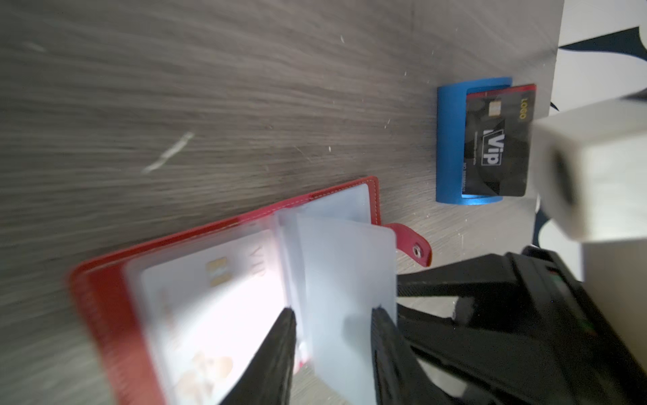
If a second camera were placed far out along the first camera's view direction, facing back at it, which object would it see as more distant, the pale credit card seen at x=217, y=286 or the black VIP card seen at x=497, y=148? The pale credit card.
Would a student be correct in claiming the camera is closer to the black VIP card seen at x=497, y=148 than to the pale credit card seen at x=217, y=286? No.
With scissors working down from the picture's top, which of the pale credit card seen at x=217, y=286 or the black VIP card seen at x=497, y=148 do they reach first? The black VIP card.
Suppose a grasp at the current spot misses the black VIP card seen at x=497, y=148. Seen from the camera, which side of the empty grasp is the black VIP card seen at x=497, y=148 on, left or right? Right.
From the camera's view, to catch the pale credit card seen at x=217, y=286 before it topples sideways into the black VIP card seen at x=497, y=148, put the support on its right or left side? Right.
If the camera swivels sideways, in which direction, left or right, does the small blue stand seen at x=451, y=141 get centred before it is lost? Right.
